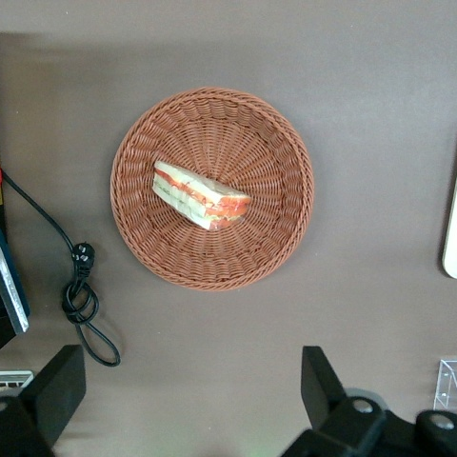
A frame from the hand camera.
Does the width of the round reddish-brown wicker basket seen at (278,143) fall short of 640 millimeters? Yes.
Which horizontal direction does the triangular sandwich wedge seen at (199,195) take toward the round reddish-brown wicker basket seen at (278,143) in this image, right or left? Right.
